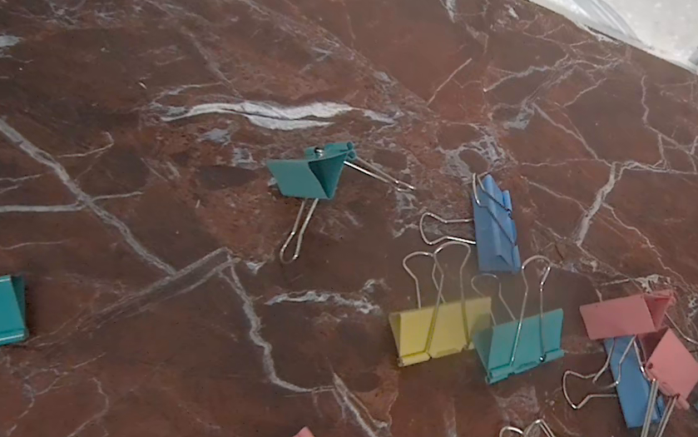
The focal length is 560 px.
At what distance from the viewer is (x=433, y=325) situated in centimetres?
28.3

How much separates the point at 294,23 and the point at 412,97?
0.283 feet

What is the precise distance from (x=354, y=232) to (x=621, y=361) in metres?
0.163

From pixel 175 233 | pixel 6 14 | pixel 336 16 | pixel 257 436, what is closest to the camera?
pixel 257 436

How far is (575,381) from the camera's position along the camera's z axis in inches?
11.62

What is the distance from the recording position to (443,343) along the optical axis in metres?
0.288

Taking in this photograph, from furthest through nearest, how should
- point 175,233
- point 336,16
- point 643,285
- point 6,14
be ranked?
point 336,16
point 6,14
point 643,285
point 175,233

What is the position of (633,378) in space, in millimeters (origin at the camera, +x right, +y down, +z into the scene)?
(156, 84, 282)

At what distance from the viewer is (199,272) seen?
302mm

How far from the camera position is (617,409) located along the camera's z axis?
0.290 meters

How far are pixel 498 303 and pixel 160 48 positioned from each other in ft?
0.766

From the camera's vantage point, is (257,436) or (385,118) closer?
(257,436)

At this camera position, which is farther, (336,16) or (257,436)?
(336,16)

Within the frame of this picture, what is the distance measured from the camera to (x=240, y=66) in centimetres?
36.6

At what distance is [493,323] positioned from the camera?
29.6 cm

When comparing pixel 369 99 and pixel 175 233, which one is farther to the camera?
pixel 369 99

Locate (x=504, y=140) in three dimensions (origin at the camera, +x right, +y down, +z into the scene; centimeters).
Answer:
(10.6, -5.0, 37.1)

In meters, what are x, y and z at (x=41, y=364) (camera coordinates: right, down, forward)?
(-0.117, 0.056, 0.276)

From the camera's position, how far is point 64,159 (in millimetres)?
322

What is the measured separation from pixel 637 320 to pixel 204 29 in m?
0.298

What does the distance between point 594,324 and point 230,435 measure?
0.633 ft

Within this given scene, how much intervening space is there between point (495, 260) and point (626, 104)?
7.87 inches

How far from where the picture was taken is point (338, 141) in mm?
351
